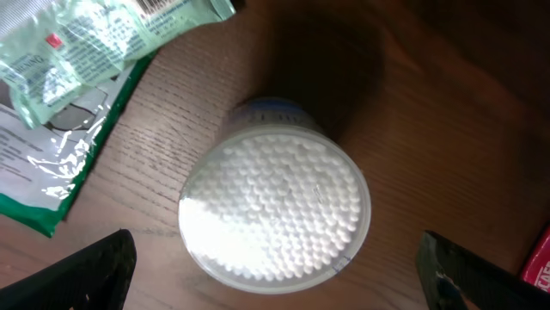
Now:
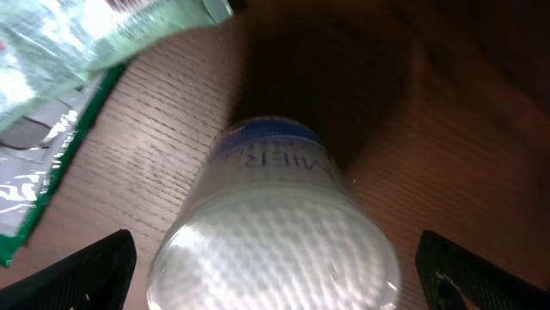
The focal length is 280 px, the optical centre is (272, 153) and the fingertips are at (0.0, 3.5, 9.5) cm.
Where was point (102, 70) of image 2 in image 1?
[134, 61]
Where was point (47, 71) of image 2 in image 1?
[94, 63]
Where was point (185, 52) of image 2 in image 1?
[197, 47]
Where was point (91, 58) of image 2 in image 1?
[127, 51]
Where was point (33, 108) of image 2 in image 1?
[79, 94]
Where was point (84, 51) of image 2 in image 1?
[122, 45]
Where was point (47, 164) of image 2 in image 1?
[86, 144]
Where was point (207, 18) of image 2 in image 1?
[215, 16]
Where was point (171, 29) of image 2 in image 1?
[188, 26]
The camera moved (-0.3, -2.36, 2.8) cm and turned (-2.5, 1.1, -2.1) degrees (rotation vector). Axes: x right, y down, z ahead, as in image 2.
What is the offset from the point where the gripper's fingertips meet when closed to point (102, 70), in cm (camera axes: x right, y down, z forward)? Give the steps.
Match in image 1: (134, 61)
Lens distortion: small
Without the rotation = (134, 61) rotated by (2.5, -1.1, 2.1) degrees = (129, 41)
Parallax in y = 41 - 70 = -29 px
Pixels from centre = 41 - 153 = -112 px
Depth = (focal length · move down - pixels from centre · move ahead) / parallax = (280 · (-2.36) - (-112) · 2.8) / (-29) = (-660.8 - (-313.6)) / (-29) = -347.2 / (-29) = 12.0 cm
Right of the camera = (x - centre x) · depth / focal length = (102 - 272) · 12.0 / 280 = -7.3 cm
Down from the camera = (y - centre y) · depth / focal length = (70 - 153) · 12.0 / 280 = -3.6 cm
Offset = (right, down, depth) - fingertips = (-7.3, -3.6, 12.0) - (0.0, 3.5, 9.5) = (-7.3, -7.1, 2.5) cm
If I closed now, would that point be between the fingertips? no
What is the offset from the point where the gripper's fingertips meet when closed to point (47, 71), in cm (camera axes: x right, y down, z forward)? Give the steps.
Match in image 1: (94, 63)
Lens distortion: small
Without the rotation = (94, 63) rotated by (2.5, -1.1, 2.1) degrees = (87, 41)
Parallax in x = 87 - 47 = 40 px
Pixels from centre = 87 - 272 = -185 px
Depth = (focal length · move right - pixels from centre · move ahead) / parallax = (280 · (-0.3) - (-185) · 2.8) / 40 = (-84 - (-518)) / 40 = 434 / 40 = 10.8 cm
Right of the camera = (x - centre x) · depth / focal length = (47 - 272) · 10.8 / 280 = -8.7 cm
Down from the camera = (y - centre y) · depth / focal length = (71 - 153) · 10.8 / 280 = -3.2 cm
Offset = (right, down, depth) - fingertips = (-8.7, -3.2, 10.8) - (0.0, 3.5, 9.5) = (-8.7, -6.7, 1.3) cm
If I closed now, would that point be between the fingertips? no
